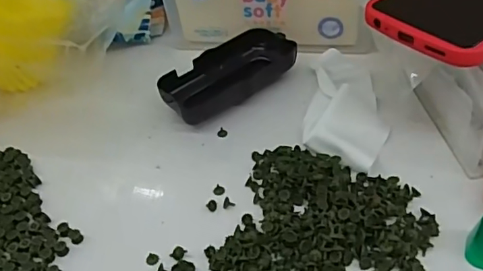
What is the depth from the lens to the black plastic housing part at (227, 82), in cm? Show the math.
Opposite edges: (167, 105), (294, 41)
Actual span parallel to the image plane ~ 11.0 cm
Span in pixels = sqrt((294 - 167)**2 + (105 - 41)**2) = 142 px
Focal length ~ 500 px
Depth = focal length * actual span / span in pixels = 500 * 11.0 / 142 = 38.7 cm
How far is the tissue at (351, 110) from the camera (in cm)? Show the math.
Opposite edges: (344, 56), (344, 164)
Actual span parallel to the image plane ~ 7.8 cm
Span in pixels = 164 - 56 = 108 px
Depth = focal length * actual span / span in pixels = 500 * 7.8 / 108 = 36.1 cm
